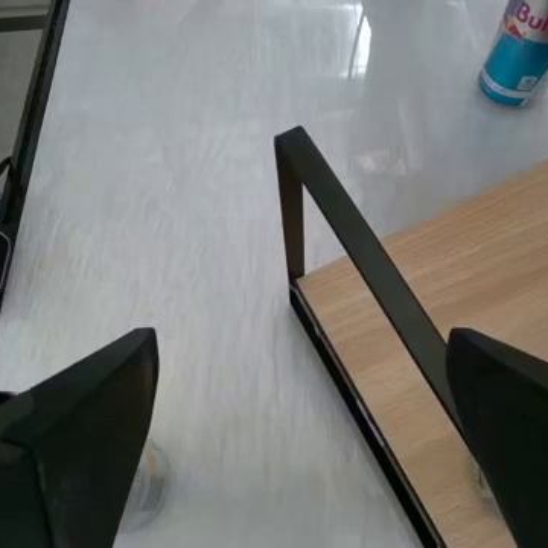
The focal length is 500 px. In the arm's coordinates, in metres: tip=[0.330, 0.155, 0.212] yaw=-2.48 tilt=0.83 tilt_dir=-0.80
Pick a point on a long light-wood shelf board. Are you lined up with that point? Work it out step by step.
Long light-wood shelf board: at (530, 267)
Going straight down, the gripper lands at: (320, 460)
Error right in the image ~ 0.127 m
Error up in the image ~ 0.099 m
Image right, in the arm's axes = (cos(yaw), sin(yaw)) = (cos(-2.48), sin(-2.48)) = (-0.789, -0.614)
Image up, in the arm's axes = (-sin(yaw), cos(yaw)) = (0.614, -0.789)
Move = error right * image right + error up * image up = 0.127 * (-0.789, -0.614) + 0.099 * (0.614, -0.789) = (-0.039, -0.156) m
New position = tip + move = (0.330, 0.155) + (-0.039, -0.156) = (0.291, -0.001) m
Length of the move = sqrt((-0.039)**2 + (-0.156)**2) = 0.161 m
Lined up (within 0.02 m)? 0.161 >= 0.02, so no
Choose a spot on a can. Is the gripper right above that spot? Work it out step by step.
Can: at (527, 43)
Going straight down, the gripper lands at: (320, 460)
Error right in the image ~ 0.159 m
Error up in the image ~ 0.266 m
Image right, in the arm's axes = (cos(yaw), sin(yaw)) = (cos(-2.48), sin(-2.48)) = (-0.789, -0.614)
Image up, in the arm's axes = (-sin(yaw), cos(yaw)) = (0.614, -0.789)
Move = error right * image right + error up * image up = 0.159 * (-0.789, -0.614) + 0.266 * (0.614, -0.789) = (0.038, -0.308) m
New position = tip + move = (0.330, 0.155) + (0.038, -0.308) = (0.368, -0.153) m
Length of the move = sqrt(0.038**2 + (-0.308)**2) = 0.310 m
Lined up (within 0.02 m)? 0.310 >= 0.02, so no
